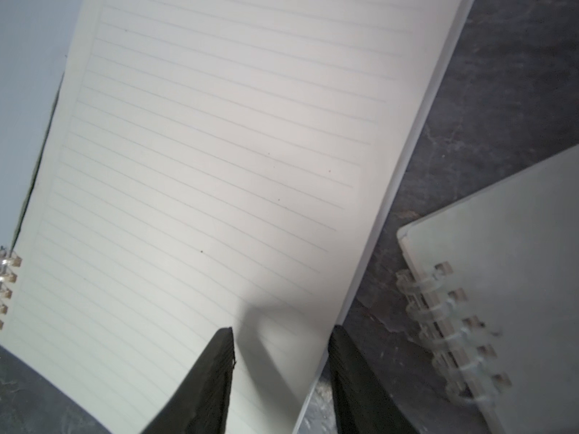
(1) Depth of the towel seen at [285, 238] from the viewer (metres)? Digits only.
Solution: Not in frame
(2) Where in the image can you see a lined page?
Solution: [219, 150]
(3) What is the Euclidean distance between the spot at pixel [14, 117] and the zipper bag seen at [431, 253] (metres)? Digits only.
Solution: No zipper bag in view
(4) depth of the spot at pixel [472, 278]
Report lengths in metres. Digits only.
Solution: 0.093
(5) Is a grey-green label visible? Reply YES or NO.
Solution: NO
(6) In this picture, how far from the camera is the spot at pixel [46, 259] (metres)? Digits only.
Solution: 0.140
